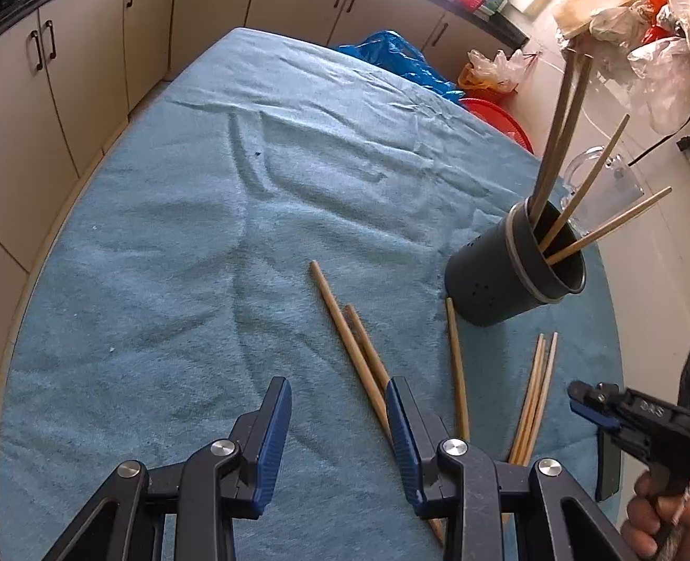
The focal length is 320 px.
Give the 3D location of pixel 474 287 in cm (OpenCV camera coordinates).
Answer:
(10.4, 0.5, 24.5)

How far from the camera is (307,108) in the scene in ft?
1.025

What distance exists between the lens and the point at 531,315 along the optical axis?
309 mm

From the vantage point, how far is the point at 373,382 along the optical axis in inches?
8.17

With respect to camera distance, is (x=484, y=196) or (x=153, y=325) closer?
(x=153, y=325)

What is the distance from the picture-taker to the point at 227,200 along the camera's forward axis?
23.0 cm

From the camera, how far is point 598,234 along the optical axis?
0.668 ft

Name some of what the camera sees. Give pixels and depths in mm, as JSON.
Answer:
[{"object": "dark grey utensil holder", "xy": [515, 267], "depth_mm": 203}, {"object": "blue cloth", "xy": [237, 215], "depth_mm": 228}, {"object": "red basin", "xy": [499, 121], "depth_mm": 805}]

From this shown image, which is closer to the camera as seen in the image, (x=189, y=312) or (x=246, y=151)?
(x=189, y=312)

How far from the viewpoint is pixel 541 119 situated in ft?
2.726

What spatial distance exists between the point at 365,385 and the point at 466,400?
86mm

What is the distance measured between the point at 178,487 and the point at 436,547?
0.217 meters

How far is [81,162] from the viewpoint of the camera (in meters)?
0.811

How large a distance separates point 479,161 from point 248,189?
315 millimetres

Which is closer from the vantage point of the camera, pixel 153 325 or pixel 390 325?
pixel 153 325

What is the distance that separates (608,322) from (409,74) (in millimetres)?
647

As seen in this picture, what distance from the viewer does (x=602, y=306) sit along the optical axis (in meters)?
0.398

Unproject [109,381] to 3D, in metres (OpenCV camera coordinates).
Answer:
(-0.141, 0.058, 0.148)
